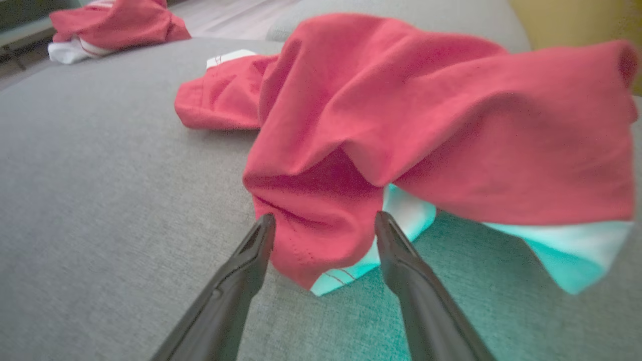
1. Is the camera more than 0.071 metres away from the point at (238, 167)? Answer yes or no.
yes
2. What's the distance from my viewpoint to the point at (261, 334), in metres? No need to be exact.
0.11 metres
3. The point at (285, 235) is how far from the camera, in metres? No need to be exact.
0.12 metres
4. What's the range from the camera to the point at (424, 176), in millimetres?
111 millimetres
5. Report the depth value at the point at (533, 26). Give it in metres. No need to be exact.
0.52 metres
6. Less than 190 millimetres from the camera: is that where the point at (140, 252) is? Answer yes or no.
yes
